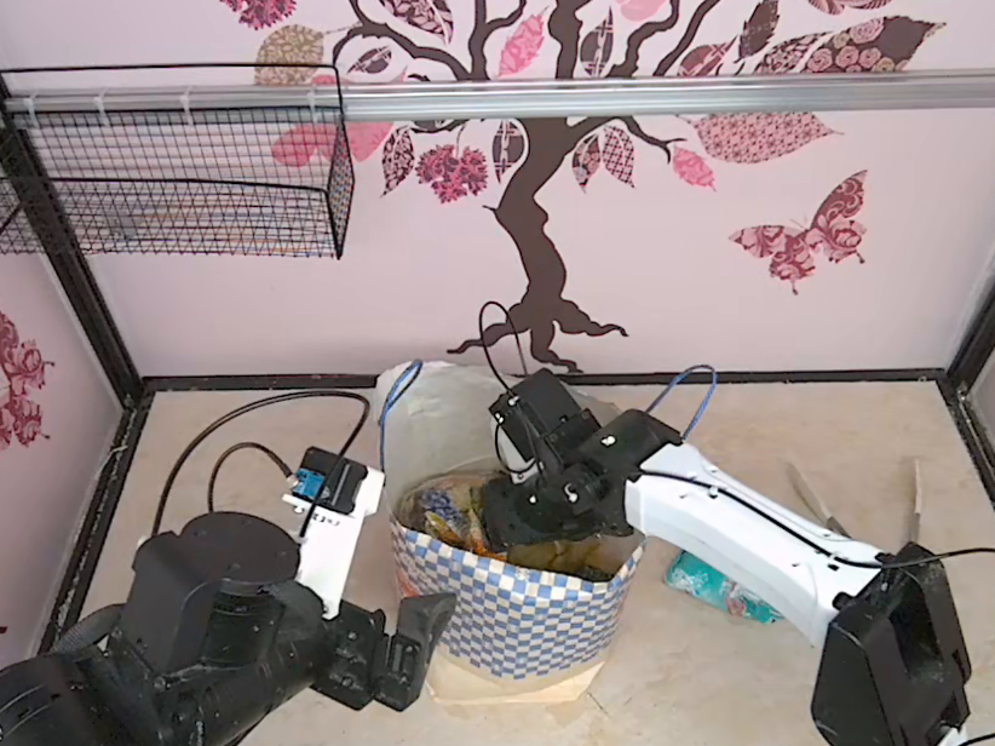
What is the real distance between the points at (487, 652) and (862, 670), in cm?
39.9
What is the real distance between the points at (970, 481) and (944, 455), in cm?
5.0
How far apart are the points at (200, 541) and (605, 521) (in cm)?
34.8
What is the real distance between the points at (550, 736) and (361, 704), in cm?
44.1
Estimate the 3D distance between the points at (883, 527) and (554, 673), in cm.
47.3
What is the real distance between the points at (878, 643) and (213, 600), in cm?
38.0
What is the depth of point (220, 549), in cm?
41.1
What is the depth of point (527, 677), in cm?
86.8
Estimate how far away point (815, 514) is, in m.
1.079
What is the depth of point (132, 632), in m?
0.408
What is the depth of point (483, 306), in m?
0.758
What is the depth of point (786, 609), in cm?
57.8
